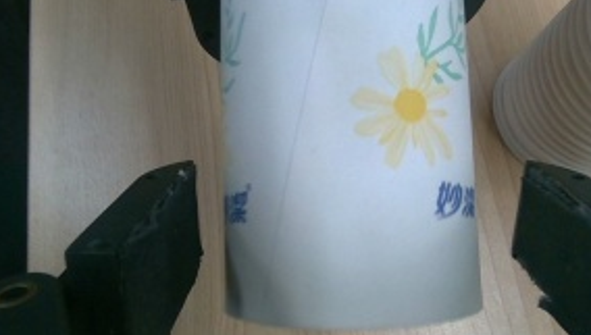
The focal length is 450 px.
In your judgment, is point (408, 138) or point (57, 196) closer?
point (408, 138)

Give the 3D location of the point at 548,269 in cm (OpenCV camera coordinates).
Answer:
(4.9, 2.0, 8.5)

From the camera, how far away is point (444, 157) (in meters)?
0.078

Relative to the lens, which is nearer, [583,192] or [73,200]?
[583,192]

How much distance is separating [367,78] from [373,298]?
0.037m

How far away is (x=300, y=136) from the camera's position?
0.076m

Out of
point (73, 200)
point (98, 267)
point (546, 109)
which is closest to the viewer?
point (98, 267)

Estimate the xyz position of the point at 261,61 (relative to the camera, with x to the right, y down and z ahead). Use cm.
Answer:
(-0.6, -1.8, 7.8)

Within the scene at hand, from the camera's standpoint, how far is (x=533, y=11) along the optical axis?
23.6 cm

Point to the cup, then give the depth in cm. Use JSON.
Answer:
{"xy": [350, 121], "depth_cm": 7.4}

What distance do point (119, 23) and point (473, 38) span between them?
7.16 inches

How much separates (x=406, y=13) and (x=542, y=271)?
5.9cm

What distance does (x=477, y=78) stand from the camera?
224 millimetres

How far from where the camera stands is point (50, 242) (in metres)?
0.201

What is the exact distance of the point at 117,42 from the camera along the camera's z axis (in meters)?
0.228

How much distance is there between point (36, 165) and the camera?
0.690 feet

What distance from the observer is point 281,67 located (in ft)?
0.250
